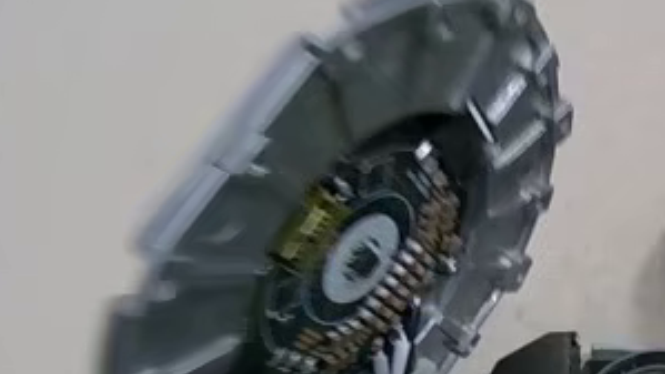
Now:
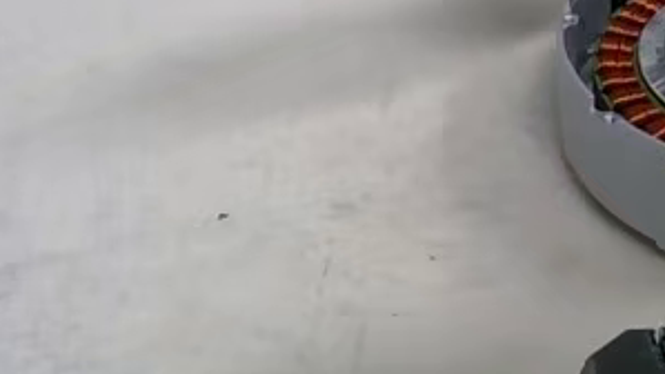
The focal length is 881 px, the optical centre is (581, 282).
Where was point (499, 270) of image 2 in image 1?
out of view
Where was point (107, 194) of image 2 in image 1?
out of view
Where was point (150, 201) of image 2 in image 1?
out of view
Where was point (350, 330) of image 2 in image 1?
out of view
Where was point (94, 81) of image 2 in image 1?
out of view
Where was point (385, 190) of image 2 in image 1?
out of view
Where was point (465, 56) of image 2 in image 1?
out of view
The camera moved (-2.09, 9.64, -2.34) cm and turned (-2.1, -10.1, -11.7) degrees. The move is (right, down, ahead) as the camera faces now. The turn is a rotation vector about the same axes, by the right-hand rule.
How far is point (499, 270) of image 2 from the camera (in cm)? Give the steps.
Same point in image 1: out of view, so can't triangulate
Depth ~ 17.2 cm
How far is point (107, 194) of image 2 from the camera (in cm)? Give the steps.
Same point in image 1: out of view, so can't triangulate
Depth ~ 18.8 cm
